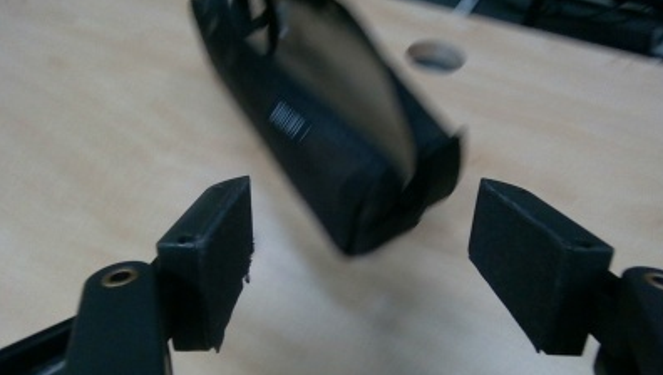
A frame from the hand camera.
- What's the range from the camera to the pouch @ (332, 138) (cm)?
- About 15.3 cm.
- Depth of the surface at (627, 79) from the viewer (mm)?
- About 299 mm.
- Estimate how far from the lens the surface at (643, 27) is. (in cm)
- About 156.0 cm.
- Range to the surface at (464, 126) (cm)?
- About 25.8 cm.
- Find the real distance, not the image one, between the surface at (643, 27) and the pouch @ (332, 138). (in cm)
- About 204.4 cm.
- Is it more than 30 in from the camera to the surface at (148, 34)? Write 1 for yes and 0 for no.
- 0
